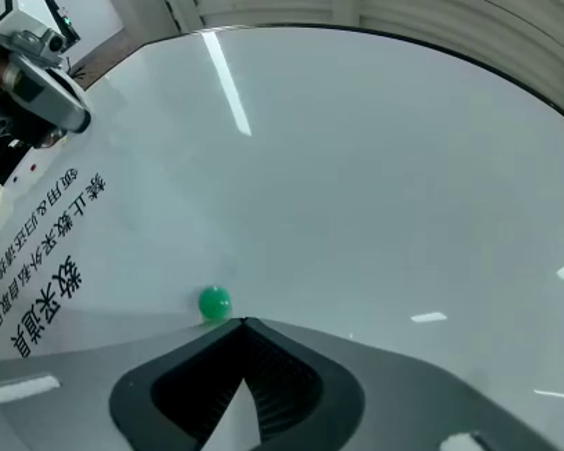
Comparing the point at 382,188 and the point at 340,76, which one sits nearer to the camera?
the point at 382,188

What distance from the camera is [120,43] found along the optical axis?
85.29 inches

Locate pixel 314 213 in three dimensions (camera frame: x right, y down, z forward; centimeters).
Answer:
(2.1, -0.7, 13.2)

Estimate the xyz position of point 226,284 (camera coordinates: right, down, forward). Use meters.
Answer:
(-0.034, 0.037, 0.124)

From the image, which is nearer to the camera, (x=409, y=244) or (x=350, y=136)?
(x=409, y=244)

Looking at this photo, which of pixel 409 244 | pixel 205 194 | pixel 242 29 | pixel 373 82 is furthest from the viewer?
pixel 242 29

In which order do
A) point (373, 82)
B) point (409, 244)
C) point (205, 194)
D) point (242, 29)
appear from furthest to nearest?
point (242, 29), point (373, 82), point (205, 194), point (409, 244)

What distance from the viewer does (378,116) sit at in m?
0.165

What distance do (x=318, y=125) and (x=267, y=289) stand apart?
0.454 ft

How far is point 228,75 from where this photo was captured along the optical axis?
9.25 inches

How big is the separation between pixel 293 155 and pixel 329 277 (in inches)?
3.68

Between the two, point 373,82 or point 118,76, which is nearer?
point 373,82

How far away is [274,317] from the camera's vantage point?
107 mm

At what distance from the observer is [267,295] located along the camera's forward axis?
0.369ft

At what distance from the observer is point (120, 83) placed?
333 millimetres

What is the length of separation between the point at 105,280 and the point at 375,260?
0.185 metres

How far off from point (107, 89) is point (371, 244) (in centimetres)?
62.9

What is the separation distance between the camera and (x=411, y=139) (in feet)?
0.494

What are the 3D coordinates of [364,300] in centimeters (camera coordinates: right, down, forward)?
(4.4, 3.9, 10.6)

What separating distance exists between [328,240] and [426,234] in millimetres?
61

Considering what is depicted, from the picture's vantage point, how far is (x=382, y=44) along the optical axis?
22.7cm

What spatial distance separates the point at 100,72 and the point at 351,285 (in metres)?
3.424

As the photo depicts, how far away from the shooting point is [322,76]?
0.203 meters
